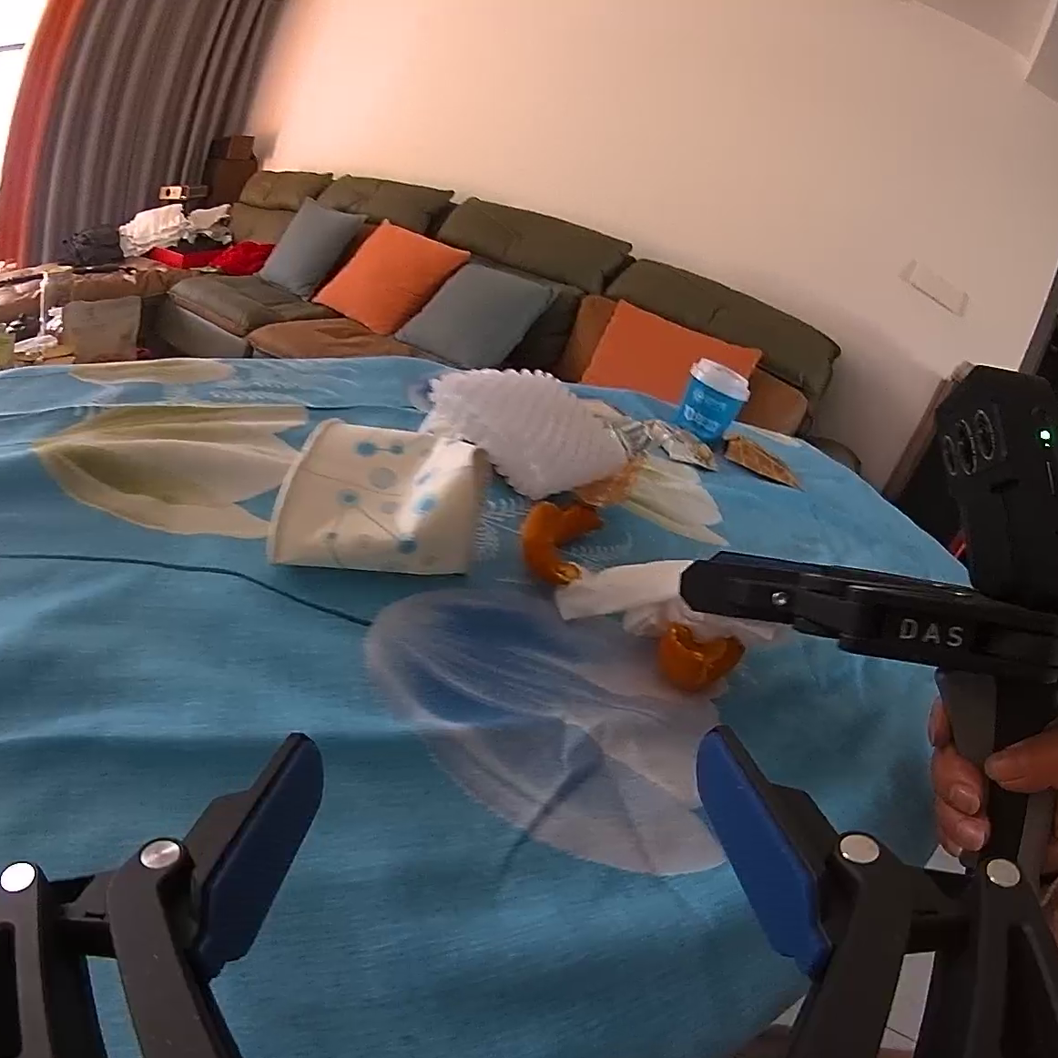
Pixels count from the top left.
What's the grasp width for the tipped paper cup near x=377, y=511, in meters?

0.074 m

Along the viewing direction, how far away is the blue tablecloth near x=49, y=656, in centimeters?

12.4 cm

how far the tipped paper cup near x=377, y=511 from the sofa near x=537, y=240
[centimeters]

173.3 cm

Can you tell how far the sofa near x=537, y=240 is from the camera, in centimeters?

154.7 cm

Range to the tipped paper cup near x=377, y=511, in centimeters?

19.5 cm

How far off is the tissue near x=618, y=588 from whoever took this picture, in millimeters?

217 mm

